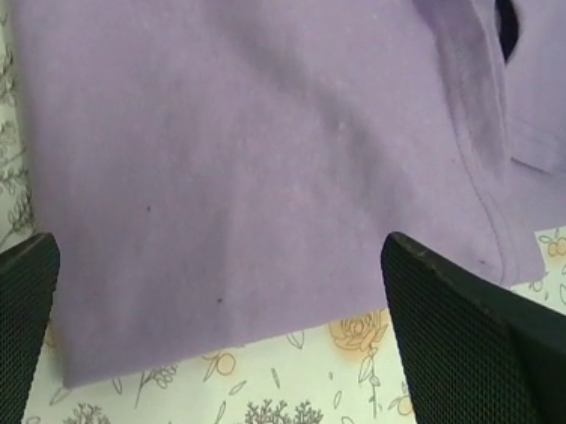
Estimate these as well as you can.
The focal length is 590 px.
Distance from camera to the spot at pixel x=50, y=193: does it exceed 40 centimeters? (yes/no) No.
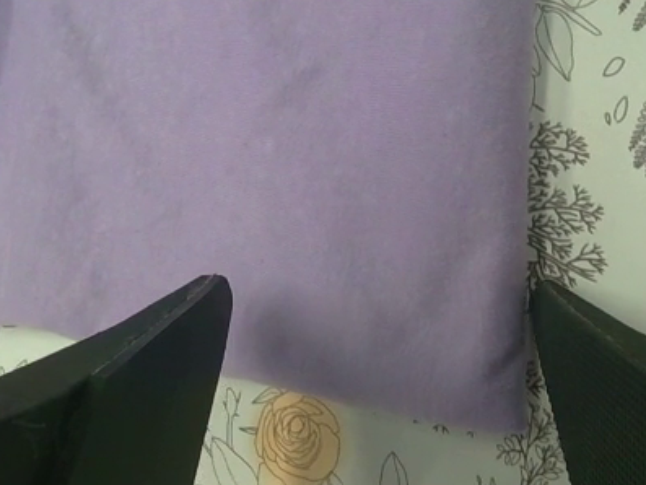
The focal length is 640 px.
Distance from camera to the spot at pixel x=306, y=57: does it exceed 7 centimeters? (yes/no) Yes.
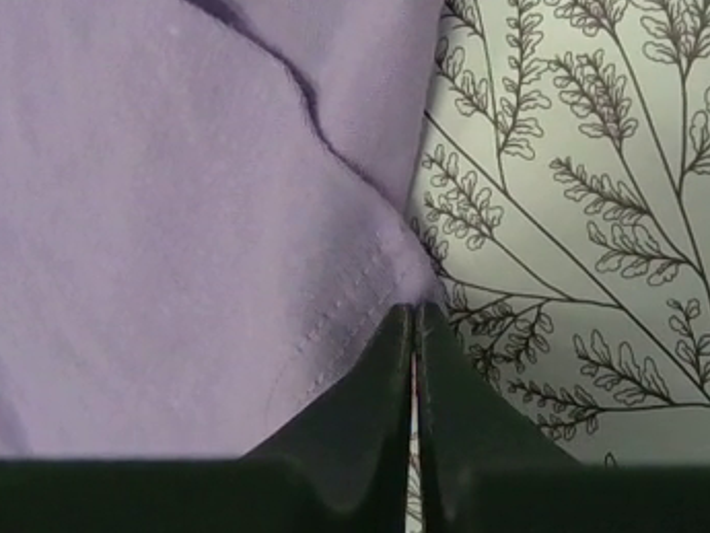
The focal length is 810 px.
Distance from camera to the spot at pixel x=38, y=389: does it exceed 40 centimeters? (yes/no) No.
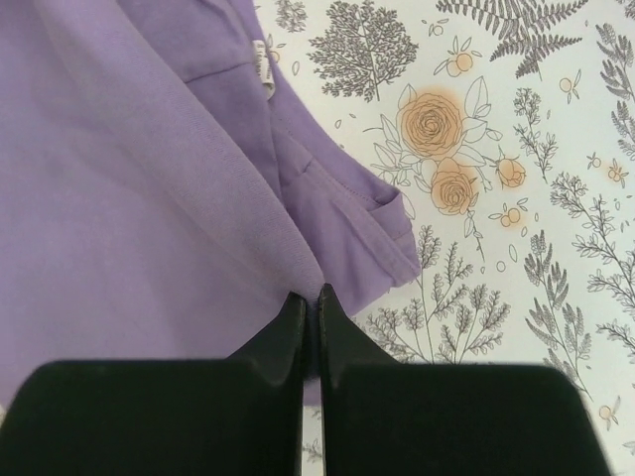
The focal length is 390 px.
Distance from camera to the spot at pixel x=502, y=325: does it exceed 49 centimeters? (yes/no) No.
